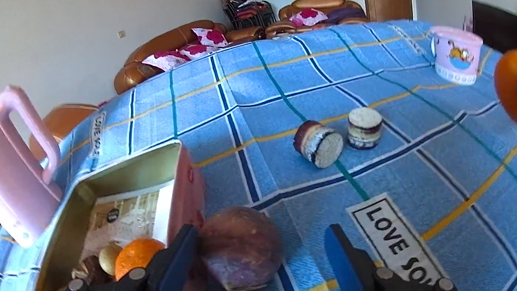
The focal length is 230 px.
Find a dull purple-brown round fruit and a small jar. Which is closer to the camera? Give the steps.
Dull purple-brown round fruit: at (241, 241), depth ≈ 11.2 cm
Small jar: at (365, 122), depth ≈ 18.0 cm
Comparison: 11.2 < 18.0
Closer to the camera: dull purple-brown round fruit
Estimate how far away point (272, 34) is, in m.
2.84
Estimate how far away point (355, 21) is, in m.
2.45
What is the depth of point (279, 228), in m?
0.15
